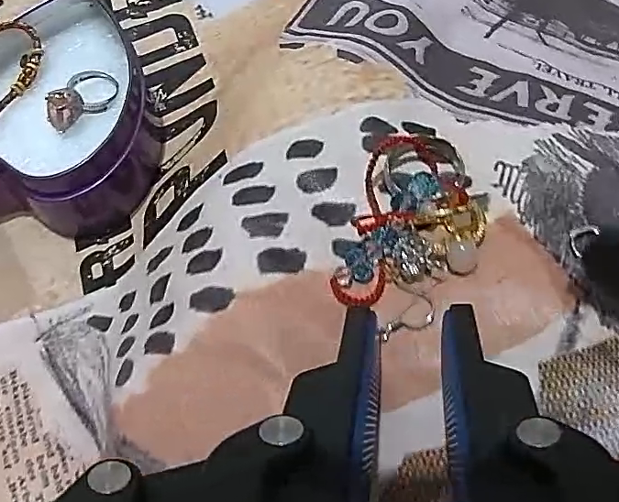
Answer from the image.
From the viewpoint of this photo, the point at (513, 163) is one hundred fifty-two millimetres away.
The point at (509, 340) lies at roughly one hundred seventeen millimetres from the camera.
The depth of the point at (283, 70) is one hundred eighty millimetres.
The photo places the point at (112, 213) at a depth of one hundred eighty-eight millimetres.
